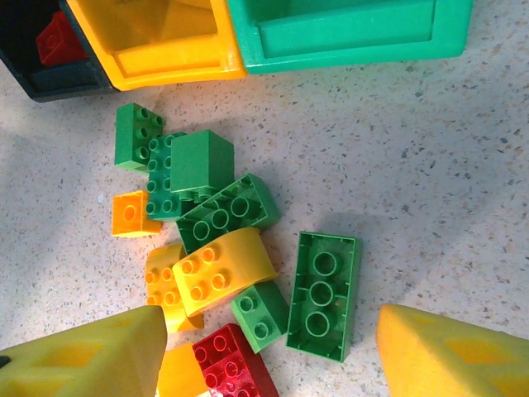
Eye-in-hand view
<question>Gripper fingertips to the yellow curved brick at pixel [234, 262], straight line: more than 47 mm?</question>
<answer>yes</answer>
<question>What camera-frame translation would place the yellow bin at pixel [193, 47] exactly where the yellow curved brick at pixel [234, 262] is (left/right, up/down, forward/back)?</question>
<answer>right: 30 mm, down: 135 mm, back: 31 mm</answer>
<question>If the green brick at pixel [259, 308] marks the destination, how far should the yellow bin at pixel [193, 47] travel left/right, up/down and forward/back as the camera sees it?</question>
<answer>right: 44 mm, down: 160 mm, back: 32 mm</answer>
